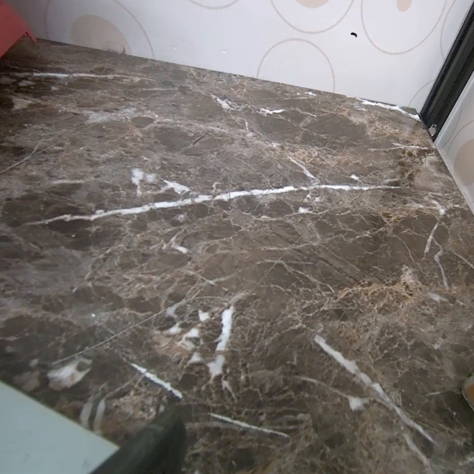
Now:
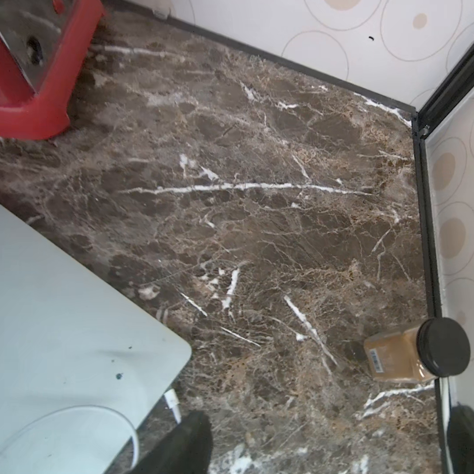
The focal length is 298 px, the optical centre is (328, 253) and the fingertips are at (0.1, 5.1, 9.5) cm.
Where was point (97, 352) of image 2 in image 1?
out of view
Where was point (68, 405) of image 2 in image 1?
out of view
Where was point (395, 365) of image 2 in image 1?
out of view
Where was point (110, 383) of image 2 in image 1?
out of view
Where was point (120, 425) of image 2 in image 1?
out of view
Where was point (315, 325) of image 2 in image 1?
[376, 377]
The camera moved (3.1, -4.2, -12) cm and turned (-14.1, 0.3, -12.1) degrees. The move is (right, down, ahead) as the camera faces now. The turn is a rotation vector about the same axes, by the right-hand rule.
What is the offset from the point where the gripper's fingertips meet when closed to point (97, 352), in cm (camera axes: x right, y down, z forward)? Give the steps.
In image 1: out of view, so can't triangulate
Estimated depth ≈ 22.9 cm
Right of the camera ≈ -17.9 cm
Down from the camera ≈ 7.1 cm
From the fingertips = (right, down, depth) - fingertips = (-17.9, 7.1, 22.9) - (0.1, 5.1, 9.5) = (-18.0, 2.0, 13.4) cm
Between the fingers? no
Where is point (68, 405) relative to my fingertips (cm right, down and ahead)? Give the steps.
In image 1: out of view, so can't triangulate
Estimated depth ≈ 21.5 cm
Right of the camera ≈ -18.8 cm
Down from the camera ≈ 10.2 cm
From the fingertips = (right, down, depth) - fingertips = (-18.8, 10.2, 21.5) - (0.1, 5.1, 9.5) = (-18.9, 5.1, 12.0) cm
Between the fingers? no
